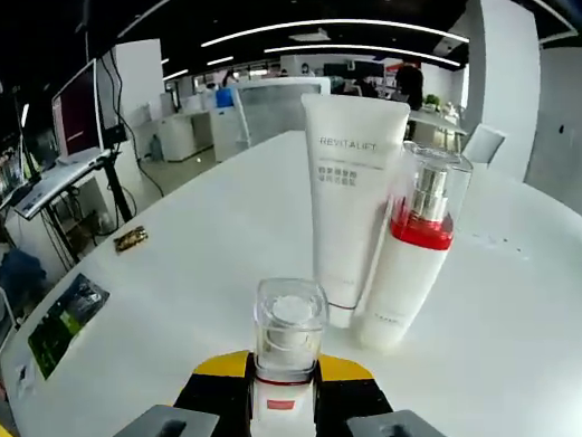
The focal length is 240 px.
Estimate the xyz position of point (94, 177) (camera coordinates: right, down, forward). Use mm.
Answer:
(-1378, -348, 1228)

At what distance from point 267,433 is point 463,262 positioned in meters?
0.313

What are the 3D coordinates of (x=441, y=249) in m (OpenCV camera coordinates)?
(0.081, 0.014, 0.108)

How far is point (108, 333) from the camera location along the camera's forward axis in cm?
18.1

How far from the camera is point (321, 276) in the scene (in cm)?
17.4

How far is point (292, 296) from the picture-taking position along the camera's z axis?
8.7cm

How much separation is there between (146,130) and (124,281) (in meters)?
4.194

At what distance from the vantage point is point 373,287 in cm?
14.9

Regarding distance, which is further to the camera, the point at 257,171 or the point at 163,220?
the point at 257,171

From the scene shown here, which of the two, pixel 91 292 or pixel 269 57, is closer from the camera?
pixel 91 292

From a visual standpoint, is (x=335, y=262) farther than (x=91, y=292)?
No

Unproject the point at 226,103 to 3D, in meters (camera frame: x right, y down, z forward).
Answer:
(-0.739, -1.372, 2.473)

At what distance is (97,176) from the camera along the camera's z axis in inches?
48.93

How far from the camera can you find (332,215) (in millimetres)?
143

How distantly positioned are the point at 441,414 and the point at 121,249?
46.2cm

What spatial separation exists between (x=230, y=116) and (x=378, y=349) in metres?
2.702

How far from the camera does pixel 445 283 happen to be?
235mm

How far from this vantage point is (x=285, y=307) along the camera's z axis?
8.3 centimetres

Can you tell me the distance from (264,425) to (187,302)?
15.3 cm

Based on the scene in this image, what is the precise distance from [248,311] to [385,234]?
0.514 feet

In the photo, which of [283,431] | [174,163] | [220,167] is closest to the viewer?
[283,431]

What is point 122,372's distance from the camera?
14.6 centimetres

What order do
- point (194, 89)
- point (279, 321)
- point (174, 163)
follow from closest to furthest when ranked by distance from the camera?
point (279, 321) < point (174, 163) < point (194, 89)
